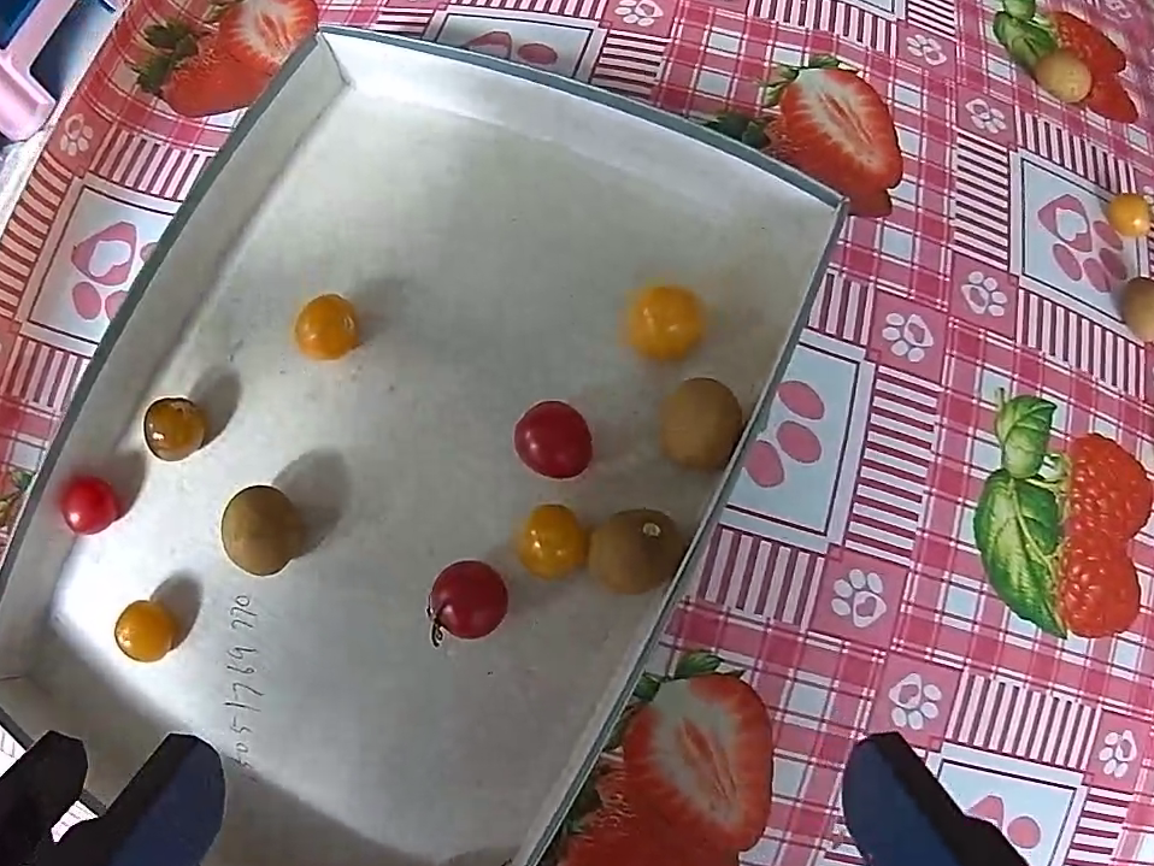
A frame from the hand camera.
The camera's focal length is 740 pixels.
How far into the scene is the white rectangular tray, counting from the camera?
Answer: 25.8 centimeters
Tell me the distance from the viewpoint to the red cherry tomato.
Answer: 21.4 centimeters
Ignore everything else; how wide is the red cherry tomato?
Answer: 2.4 centimeters
